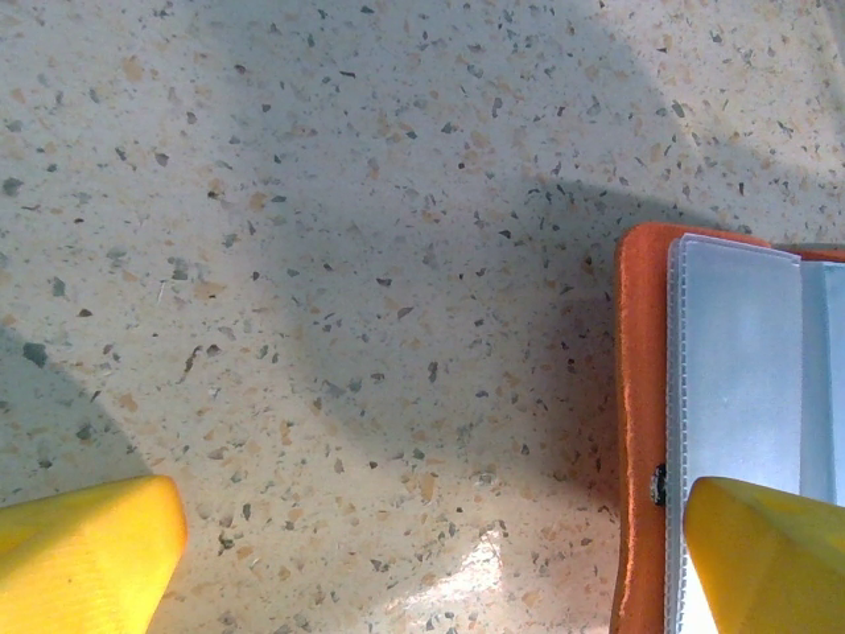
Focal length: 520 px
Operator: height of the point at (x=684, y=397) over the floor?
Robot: 0.030 meters.
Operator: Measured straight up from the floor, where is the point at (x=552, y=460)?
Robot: 0.000 meters.
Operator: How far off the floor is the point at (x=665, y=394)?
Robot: 0.028 meters.
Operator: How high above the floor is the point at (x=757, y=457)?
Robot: 0.026 meters.
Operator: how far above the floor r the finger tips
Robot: 0.016 meters.
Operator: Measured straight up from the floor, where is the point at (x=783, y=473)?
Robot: 0.024 meters.
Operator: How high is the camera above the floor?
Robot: 0.105 meters.
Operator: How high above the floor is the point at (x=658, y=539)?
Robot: 0.027 meters.
